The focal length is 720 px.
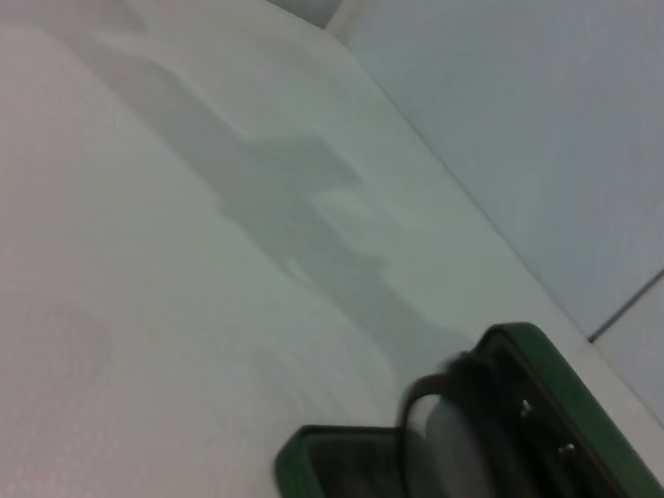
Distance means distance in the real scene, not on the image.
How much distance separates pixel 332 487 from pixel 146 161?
16.5 cm

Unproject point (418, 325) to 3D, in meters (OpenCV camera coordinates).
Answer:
(0.043, 0.038, 0.357)

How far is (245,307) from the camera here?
0.28 meters

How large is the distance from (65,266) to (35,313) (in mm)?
25

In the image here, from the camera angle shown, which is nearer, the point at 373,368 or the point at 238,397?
the point at 238,397

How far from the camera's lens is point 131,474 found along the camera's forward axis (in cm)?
19.3

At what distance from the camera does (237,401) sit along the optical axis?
0.777 feet

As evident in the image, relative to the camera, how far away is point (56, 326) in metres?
0.21

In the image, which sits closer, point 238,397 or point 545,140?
point 238,397

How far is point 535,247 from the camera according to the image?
20.86 inches

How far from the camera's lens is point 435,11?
61.1 cm

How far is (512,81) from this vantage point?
1.814 feet

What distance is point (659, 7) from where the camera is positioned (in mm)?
476

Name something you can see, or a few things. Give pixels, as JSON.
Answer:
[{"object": "glasses", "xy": [446, 444]}]

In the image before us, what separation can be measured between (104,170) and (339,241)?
12.7cm

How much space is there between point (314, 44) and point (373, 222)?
0.27 meters

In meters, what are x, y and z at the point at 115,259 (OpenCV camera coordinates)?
(-0.074, 0.004, 0.252)

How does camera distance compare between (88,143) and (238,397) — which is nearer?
(238,397)
